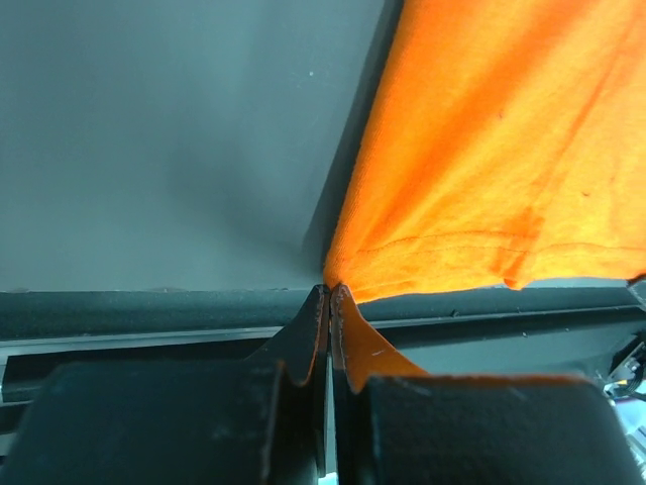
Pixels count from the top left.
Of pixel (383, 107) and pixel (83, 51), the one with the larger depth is pixel (383, 107).
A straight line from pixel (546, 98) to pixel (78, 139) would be 14.7 centimetres long.
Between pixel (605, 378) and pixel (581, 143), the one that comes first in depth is pixel (581, 143).
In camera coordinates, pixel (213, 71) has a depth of 9.8 centimetres.
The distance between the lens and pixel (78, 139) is 9.5 centimetres.
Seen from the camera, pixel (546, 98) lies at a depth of 13.8 centimetres.
